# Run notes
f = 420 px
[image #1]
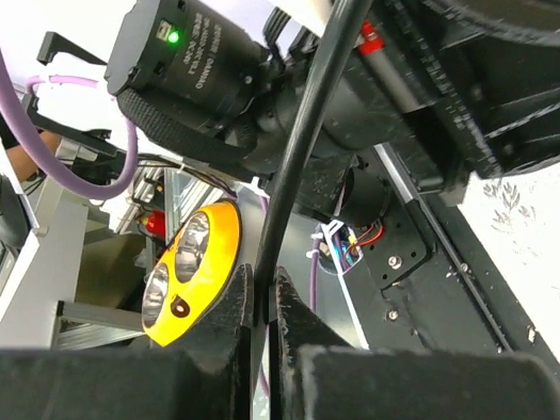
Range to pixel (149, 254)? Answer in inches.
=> 112.8 inches
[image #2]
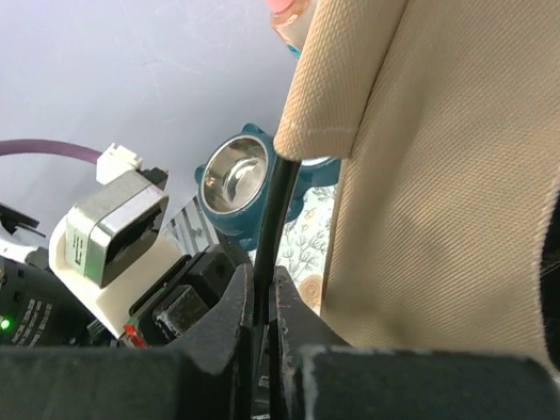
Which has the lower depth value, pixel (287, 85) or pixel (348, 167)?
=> pixel (348, 167)
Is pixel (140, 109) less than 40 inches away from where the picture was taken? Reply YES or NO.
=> YES
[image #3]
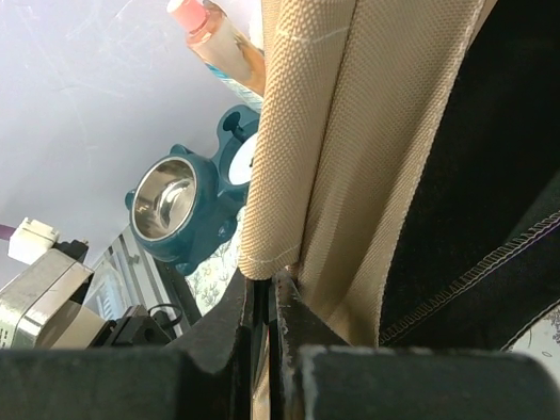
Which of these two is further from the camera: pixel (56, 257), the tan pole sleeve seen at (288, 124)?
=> pixel (56, 257)
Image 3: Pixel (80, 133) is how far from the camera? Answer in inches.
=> 22.8 inches
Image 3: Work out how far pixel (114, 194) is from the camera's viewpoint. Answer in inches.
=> 25.8 inches
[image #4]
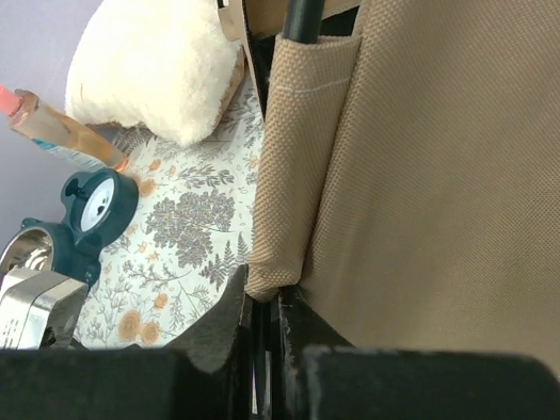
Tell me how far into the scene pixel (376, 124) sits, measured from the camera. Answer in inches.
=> 4.3 inches
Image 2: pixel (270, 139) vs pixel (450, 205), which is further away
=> pixel (270, 139)
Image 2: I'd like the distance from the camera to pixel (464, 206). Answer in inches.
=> 5.5 inches
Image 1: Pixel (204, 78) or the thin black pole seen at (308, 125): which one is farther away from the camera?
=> pixel (204, 78)
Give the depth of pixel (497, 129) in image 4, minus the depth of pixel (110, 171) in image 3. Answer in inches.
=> -19.6 inches
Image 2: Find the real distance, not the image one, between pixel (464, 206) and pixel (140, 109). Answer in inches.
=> 21.8 inches
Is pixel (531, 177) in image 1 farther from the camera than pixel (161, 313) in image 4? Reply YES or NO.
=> NO
